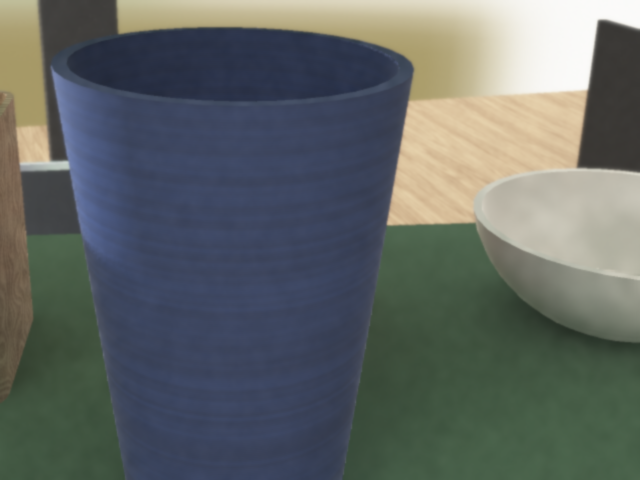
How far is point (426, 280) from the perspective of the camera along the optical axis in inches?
14.34

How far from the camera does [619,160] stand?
4038 millimetres

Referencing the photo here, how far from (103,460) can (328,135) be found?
12.3cm

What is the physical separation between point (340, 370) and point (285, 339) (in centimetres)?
2.0

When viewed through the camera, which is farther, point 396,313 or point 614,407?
point 396,313

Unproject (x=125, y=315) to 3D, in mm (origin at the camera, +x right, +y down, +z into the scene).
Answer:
(-39, 15, 198)

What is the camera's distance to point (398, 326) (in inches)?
12.96

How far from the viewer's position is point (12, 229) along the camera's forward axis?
0.291 metres

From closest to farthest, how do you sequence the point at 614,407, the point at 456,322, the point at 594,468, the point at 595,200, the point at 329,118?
the point at 329,118 < the point at 594,468 < the point at 614,407 < the point at 456,322 < the point at 595,200

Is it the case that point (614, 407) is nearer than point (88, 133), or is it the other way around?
point (88, 133)

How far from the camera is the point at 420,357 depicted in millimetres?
310

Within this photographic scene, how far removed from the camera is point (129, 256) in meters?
0.189

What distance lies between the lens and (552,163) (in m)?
4.947

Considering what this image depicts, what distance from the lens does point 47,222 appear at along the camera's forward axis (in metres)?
1.182

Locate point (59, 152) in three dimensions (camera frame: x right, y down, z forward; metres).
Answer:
(-0.809, -0.272, 3.036)

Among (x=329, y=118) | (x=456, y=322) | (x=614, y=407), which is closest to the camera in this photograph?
(x=329, y=118)

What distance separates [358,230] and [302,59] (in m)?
0.058

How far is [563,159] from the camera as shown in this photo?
197.48 inches

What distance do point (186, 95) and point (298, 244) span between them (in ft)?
0.222

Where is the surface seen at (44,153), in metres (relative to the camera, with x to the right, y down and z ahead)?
(-1.359, -0.427, 4.824)

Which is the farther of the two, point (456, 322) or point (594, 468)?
point (456, 322)

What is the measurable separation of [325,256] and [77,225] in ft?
3.427

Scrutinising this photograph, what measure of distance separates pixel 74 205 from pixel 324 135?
1051 millimetres
